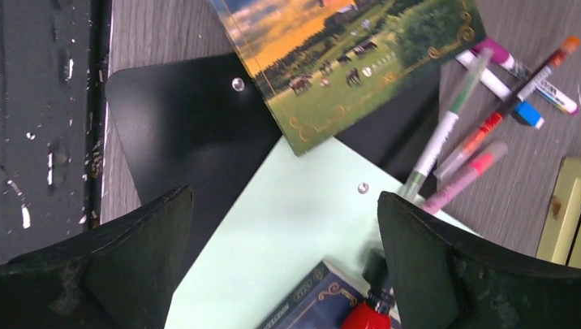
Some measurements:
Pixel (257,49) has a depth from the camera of 19 cm.
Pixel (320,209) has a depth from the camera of 25 cm.
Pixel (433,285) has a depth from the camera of 9 cm.
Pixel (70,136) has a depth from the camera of 20 cm.
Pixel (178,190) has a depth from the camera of 14 cm.
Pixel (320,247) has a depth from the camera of 26 cm.
